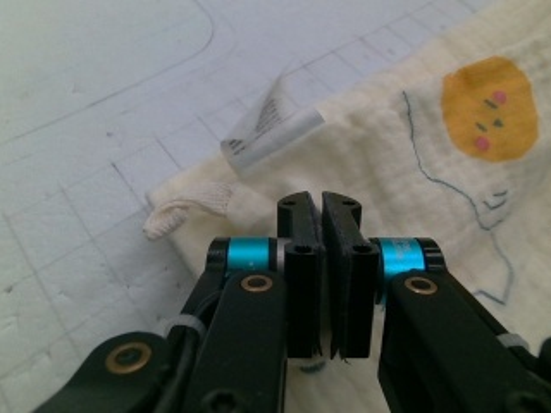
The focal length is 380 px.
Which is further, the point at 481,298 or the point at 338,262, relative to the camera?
the point at 481,298

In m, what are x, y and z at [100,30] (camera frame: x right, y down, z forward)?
(-0.084, -0.085, 0.180)

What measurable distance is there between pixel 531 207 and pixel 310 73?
0.365ft

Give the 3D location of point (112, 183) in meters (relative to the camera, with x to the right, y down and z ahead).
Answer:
(-0.060, -0.009, 0.139)

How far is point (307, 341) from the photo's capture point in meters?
0.079

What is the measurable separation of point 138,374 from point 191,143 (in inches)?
4.35

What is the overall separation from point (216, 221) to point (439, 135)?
0.278ft

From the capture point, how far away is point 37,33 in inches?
6.88

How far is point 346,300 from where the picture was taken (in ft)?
0.252

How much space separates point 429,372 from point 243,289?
33 mm

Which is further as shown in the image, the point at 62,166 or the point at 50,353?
the point at 62,166

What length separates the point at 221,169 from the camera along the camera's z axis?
126mm

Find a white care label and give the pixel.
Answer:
[272, 129]

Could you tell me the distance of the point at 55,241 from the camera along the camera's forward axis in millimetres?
126

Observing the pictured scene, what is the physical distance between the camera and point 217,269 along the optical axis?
0.268 feet

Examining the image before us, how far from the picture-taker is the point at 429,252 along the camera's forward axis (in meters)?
0.079

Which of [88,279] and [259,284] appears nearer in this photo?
[259,284]

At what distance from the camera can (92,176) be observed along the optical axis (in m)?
0.139
